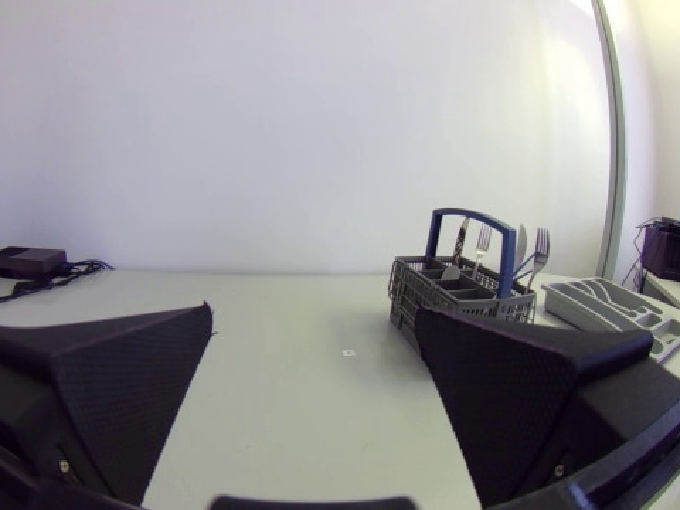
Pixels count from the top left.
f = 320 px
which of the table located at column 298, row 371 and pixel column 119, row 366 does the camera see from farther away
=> The table located at column 298, row 371.
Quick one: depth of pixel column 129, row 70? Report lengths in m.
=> 0.591 meters.
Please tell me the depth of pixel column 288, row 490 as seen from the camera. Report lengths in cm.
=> 22.2 centimeters.
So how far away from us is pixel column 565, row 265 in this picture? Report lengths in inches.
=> 42.1 inches.
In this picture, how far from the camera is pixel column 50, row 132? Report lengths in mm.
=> 564 millimeters.
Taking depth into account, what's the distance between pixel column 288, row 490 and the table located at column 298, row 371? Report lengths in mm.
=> 195 millimeters.
